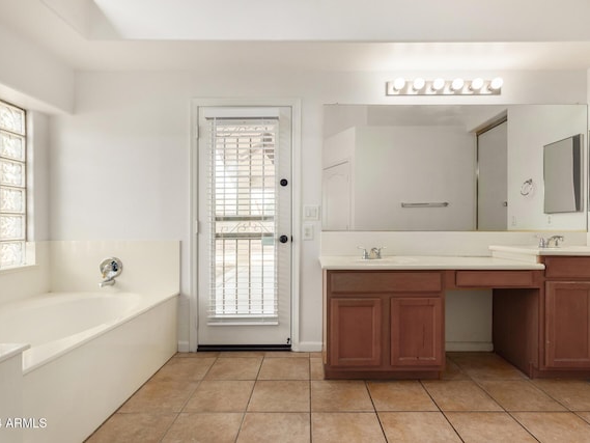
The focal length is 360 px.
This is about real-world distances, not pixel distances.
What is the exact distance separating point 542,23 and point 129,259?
11.2 ft

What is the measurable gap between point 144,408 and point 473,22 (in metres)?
3.10

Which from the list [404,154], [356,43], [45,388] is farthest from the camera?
[404,154]

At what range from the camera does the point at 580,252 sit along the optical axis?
224 centimetres

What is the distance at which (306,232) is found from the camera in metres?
2.86

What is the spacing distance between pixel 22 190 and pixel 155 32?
157 cm

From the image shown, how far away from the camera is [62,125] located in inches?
114

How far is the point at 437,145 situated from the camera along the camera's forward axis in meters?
2.80

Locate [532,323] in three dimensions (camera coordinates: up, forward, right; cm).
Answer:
(-68, 235, 158)

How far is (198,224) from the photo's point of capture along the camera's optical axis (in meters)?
2.90

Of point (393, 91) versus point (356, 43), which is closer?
point (356, 43)

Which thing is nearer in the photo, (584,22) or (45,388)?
(45,388)

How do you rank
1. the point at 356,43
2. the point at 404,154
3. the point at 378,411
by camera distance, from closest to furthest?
the point at 378,411 → the point at 356,43 → the point at 404,154

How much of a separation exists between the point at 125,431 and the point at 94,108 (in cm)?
235

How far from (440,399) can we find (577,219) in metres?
1.84

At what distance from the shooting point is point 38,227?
283cm

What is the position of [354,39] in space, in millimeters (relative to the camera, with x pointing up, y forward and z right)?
(1191, 2344, 389)

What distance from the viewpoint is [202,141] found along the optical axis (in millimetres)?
2895

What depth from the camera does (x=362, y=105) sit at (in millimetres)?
2818

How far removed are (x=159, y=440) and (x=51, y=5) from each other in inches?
95.5

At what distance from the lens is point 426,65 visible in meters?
2.72

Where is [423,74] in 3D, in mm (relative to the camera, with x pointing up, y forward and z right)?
(1162, 2805, 1017)
